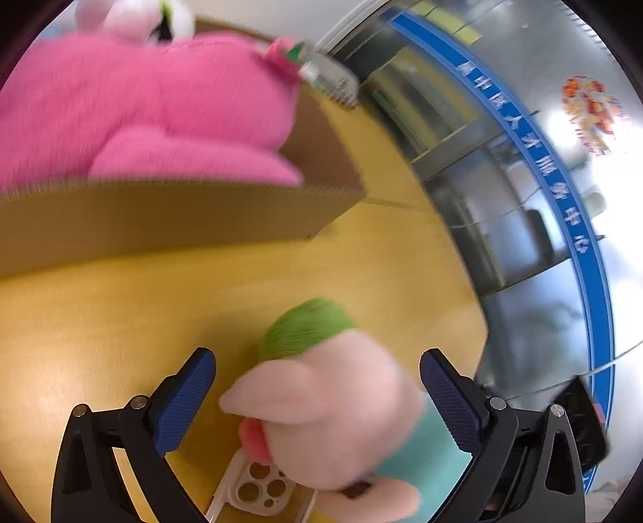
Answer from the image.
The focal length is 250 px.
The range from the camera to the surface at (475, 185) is 58.5 centimeters.
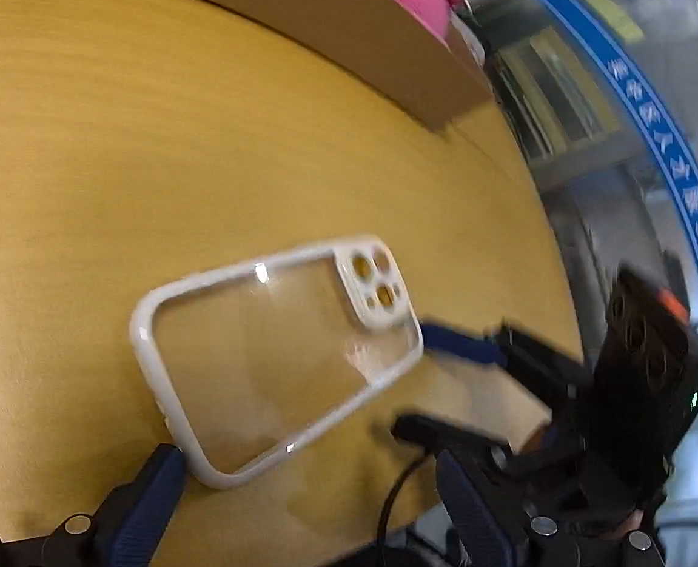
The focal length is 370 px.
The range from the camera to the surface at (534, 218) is 62.1 centimeters.
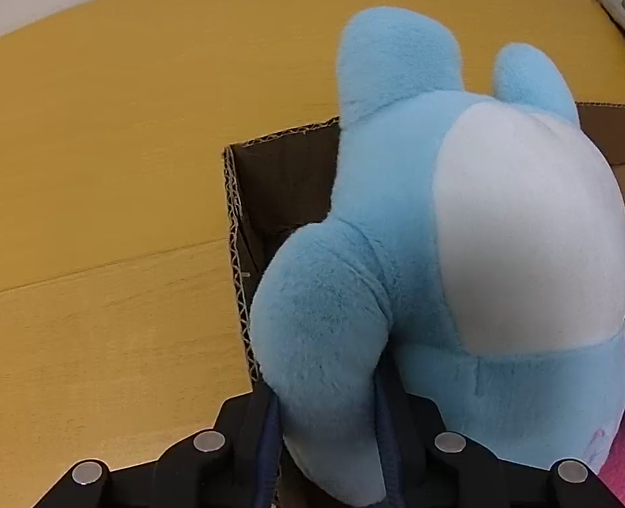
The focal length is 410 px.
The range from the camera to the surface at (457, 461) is 7.1 centimeters.
